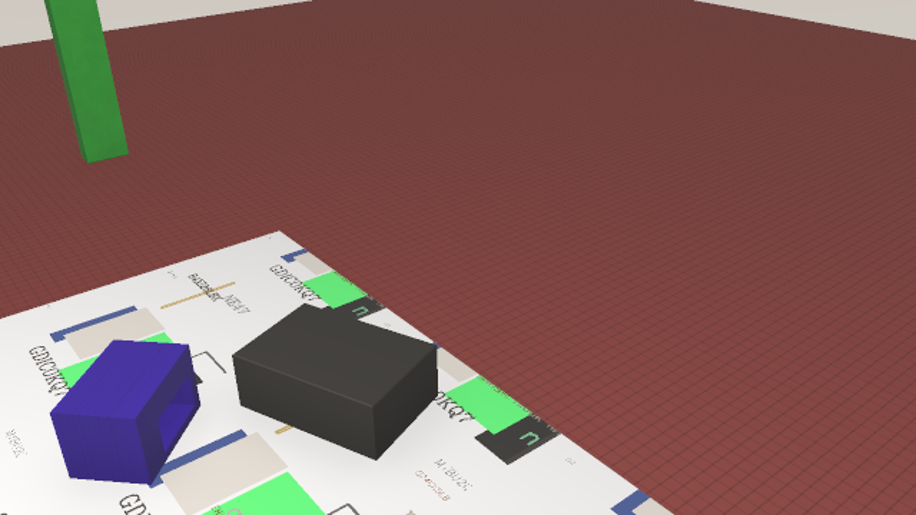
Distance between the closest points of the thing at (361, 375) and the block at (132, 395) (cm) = 2.8
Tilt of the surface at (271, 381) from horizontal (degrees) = 90
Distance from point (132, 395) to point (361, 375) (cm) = 13.8
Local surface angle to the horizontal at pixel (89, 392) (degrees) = 0
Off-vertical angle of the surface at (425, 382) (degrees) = 0
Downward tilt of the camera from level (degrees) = 28
